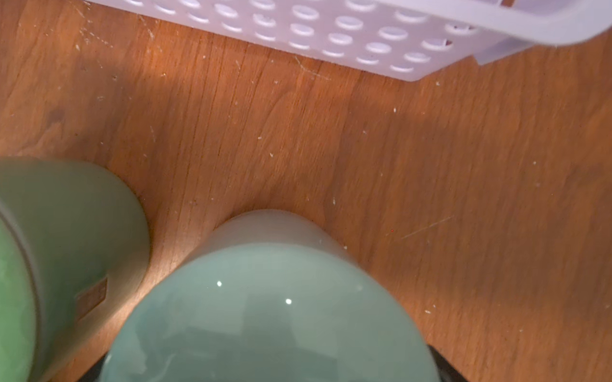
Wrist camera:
the depth at the pale teal canister at x=269, y=324?
I'd say 67 mm.
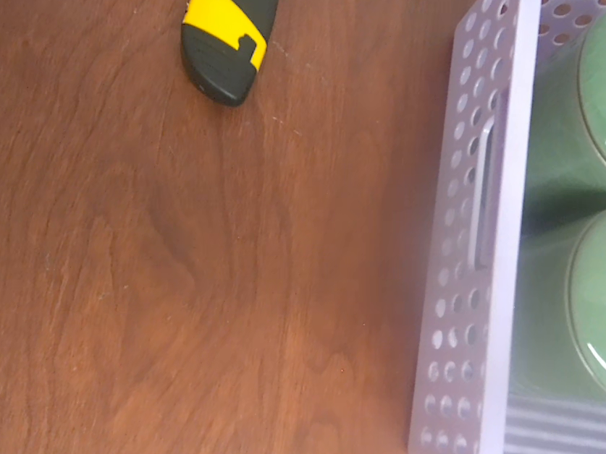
the depth at the point at x=237, y=267?
I'd say 235 mm.
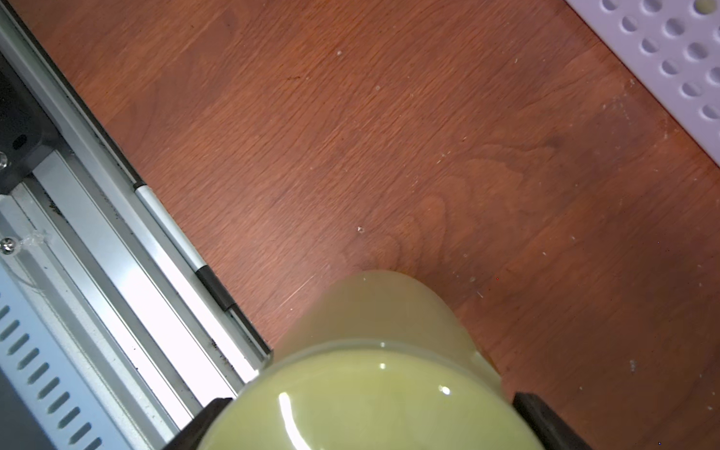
the depth at the aluminium rail at x=93, y=229?
I'd say 211 mm.
